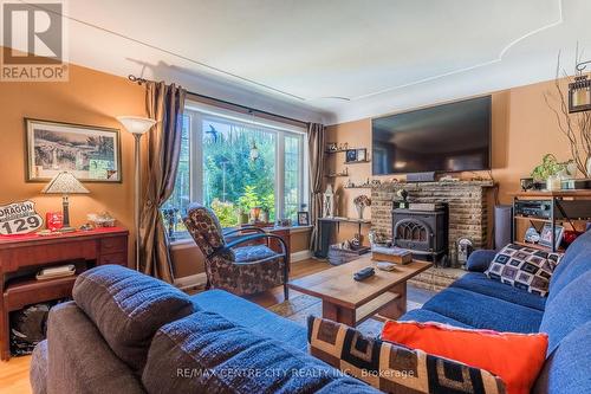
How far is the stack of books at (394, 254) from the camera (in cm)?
249.8
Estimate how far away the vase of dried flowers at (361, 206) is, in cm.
455.5
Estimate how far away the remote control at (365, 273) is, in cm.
206.6
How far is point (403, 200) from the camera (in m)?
3.92
